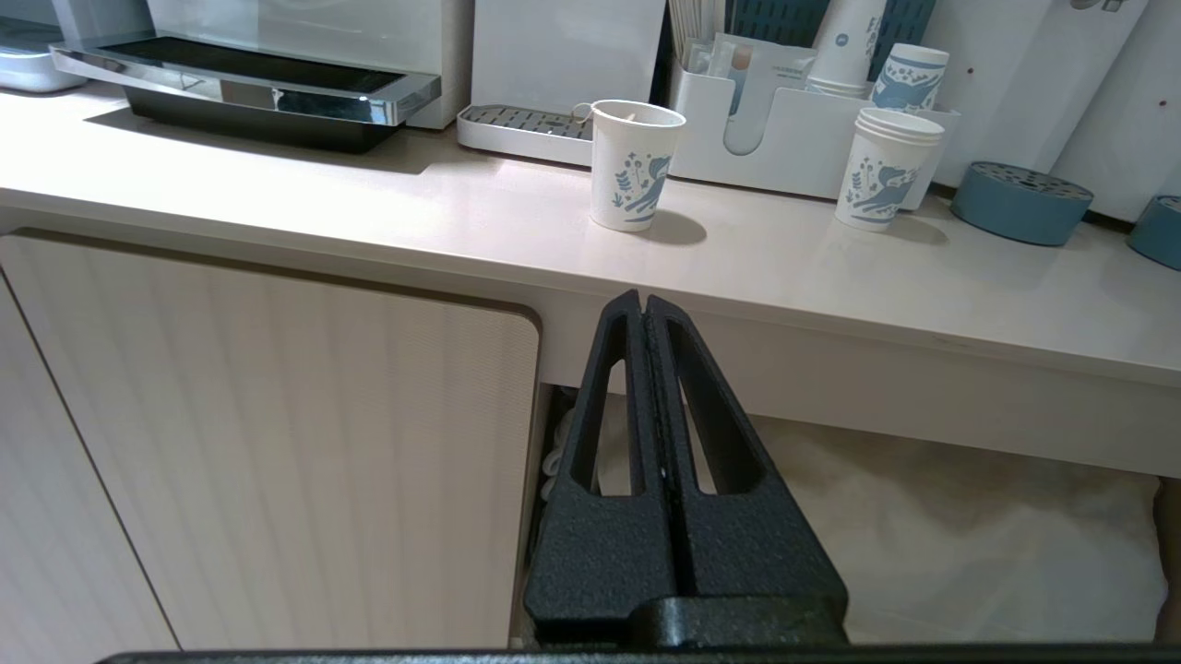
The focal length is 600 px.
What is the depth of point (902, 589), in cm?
71.2
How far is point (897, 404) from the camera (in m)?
0.47
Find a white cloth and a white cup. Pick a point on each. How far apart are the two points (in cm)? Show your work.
White cloth: at (990, 545), depth ≈ 68.8 cm
White cup: at (638, 127), depth ≈ 43.7 cm
Gap across the image ≈ 58.1 cm
Depth gap = 68.8 - 43.7 = 25.1 cm
Distance = √(gap across the image² + depth gap²) = √(58.1² + 25.1²) = 63.3 cm
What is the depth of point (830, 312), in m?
0.43
